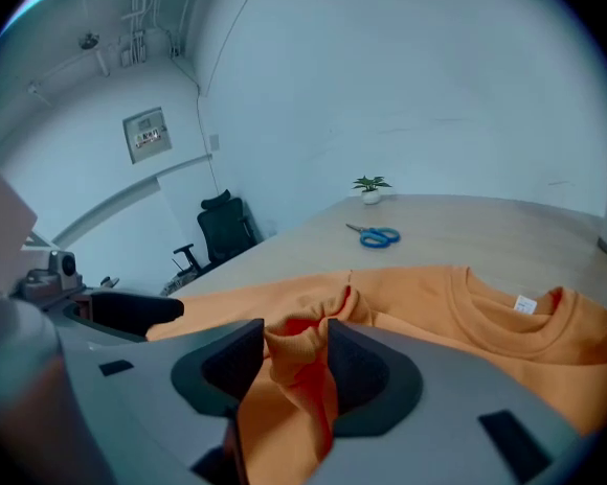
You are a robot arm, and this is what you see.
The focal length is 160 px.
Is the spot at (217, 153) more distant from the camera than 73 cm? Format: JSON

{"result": true}

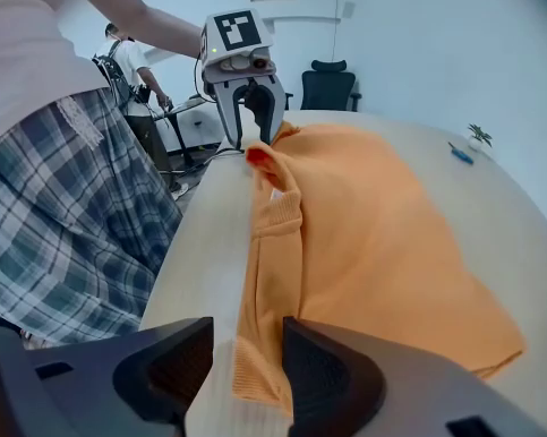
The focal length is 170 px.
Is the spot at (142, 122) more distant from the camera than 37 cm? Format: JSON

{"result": true}

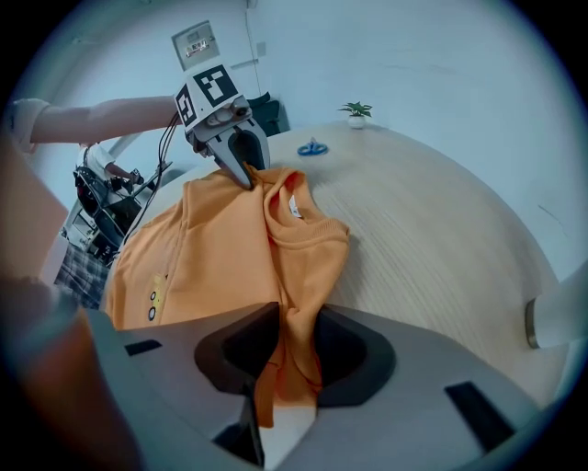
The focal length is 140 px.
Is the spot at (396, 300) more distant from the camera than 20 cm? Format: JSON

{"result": false}

